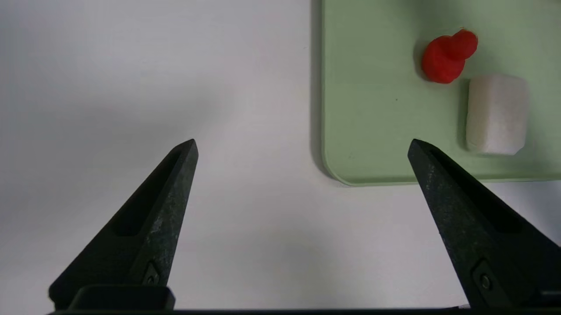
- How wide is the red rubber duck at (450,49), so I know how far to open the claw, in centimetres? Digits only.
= 4.1
